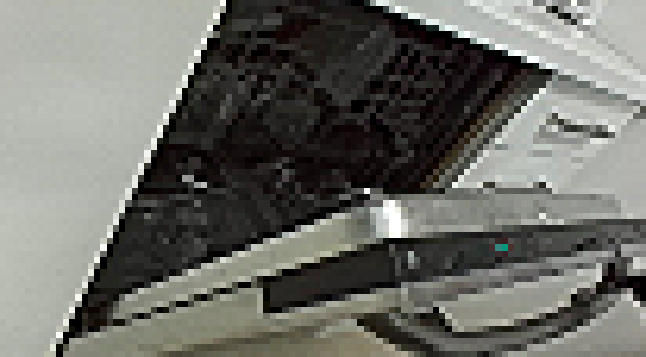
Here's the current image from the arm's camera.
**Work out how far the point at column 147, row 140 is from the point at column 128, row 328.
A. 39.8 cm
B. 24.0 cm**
A

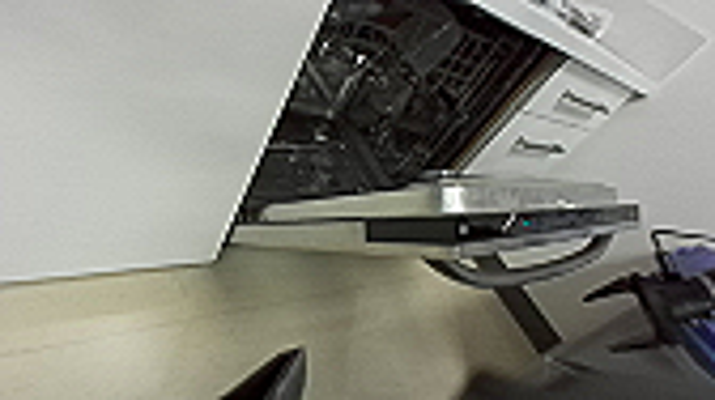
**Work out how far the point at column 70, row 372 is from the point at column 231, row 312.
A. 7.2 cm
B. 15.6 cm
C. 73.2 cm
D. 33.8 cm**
D

